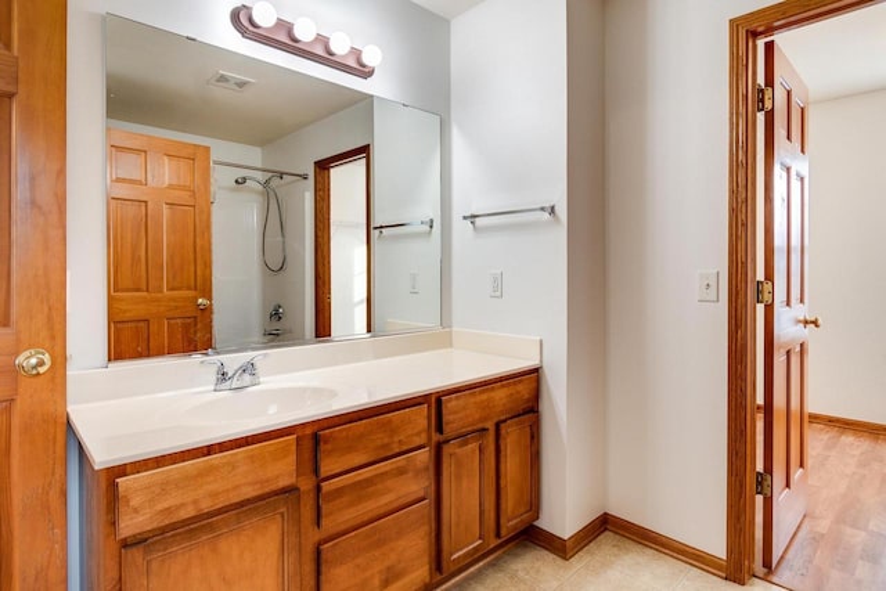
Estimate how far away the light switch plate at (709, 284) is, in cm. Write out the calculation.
Endpoints: (708, 270), (708, 302)
Physical size: about 12.1 cm
Size in pixels = 302 - 270 = 32 px
Focal length: about 490 px
Distance = focal length * physical size / size in pixels = 490 * 12.1 / 32 = 185.3 cm
